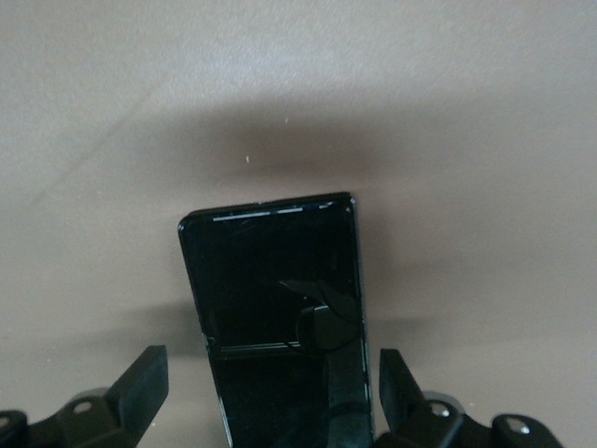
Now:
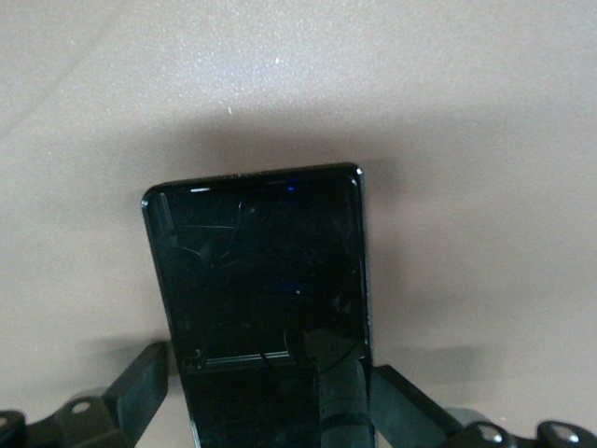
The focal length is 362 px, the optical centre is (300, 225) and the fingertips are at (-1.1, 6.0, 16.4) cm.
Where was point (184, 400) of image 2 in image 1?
[212, 379]
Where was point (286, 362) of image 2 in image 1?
[298, 352]
